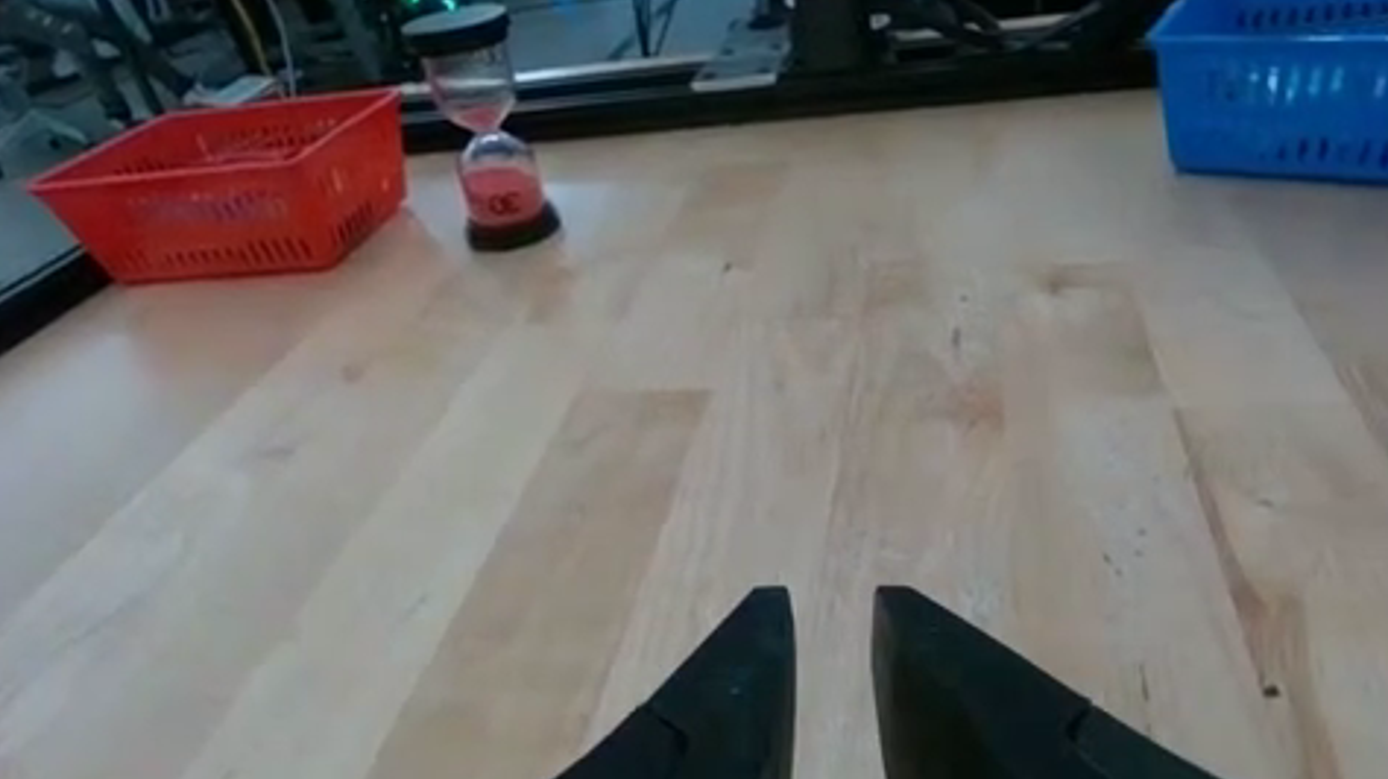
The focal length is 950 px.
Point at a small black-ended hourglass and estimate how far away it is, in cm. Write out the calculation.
Position in the image: (452, 36)
Edge pixels: (451, 9), (510, 248)
Apparent span = sqrt((510 - 451)**2 + (248 - 9)**2) = 246 px
Physical span ~ 10.3 cm
Distance from the camera = focal length * physical span / apparent span = 950 * 10.3 / 246 = 39.8 cm
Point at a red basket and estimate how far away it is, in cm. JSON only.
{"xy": [238, 191], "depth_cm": 43.3}
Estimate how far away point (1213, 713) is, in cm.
18.8
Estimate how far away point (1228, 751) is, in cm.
18.1
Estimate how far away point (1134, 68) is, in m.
0.491
